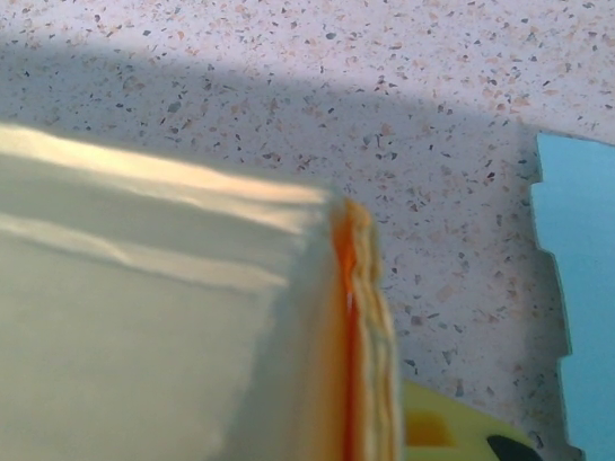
1. The yellow cardboard box at (354, 322) and the surface at (245, 126): which of them is farther from the lens?
The surface at (245, 126).
2. Which is nearer in depth, the surface at (489, 42) or the surface at (289, 330)?
The surface at (289, 330).
3. I'd like the distance from the camera to the surface at (24, 293).
13.0 centimeters.
4. What is the distance between the camera and the surface at (105, 77)?
17.2 centimeters.
5. how far between the yellow cardboard box at (354, 322) and the surface at (61, 431)
7.6 centimeters.
